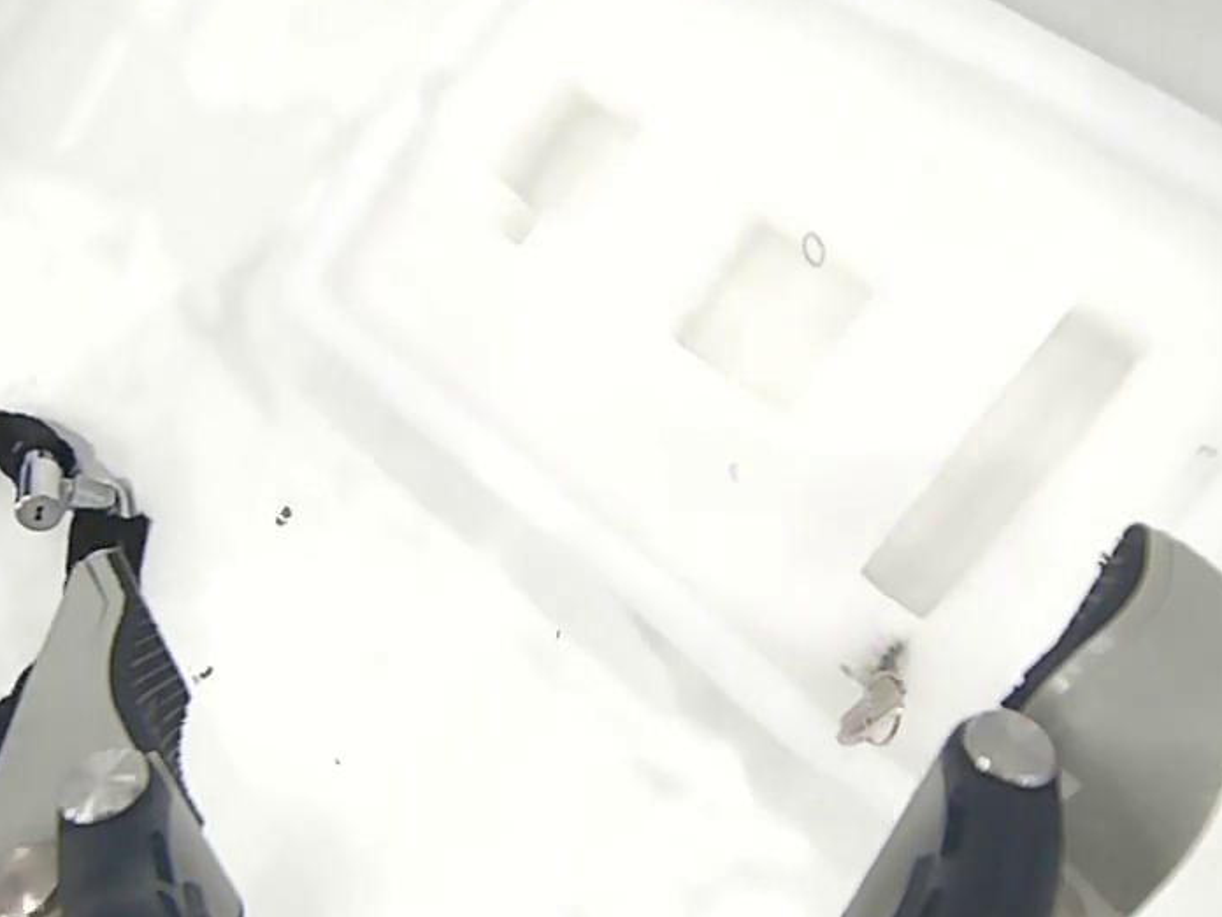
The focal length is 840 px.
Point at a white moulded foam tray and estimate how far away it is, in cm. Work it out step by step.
Pixel: (726, 266)
Edge pixels: (624, 612), (1015, 51)
Apparent size = √((1015 - 624)² + (612 - 51)²) = 684 px
Physical size ≈ 21.6 cm
Depth = focal length × physical size / apparent size = 840 × 21.6 / 684 = 26.5 cm
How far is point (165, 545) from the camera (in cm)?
38.2
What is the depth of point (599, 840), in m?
0.304
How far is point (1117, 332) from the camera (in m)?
0.231
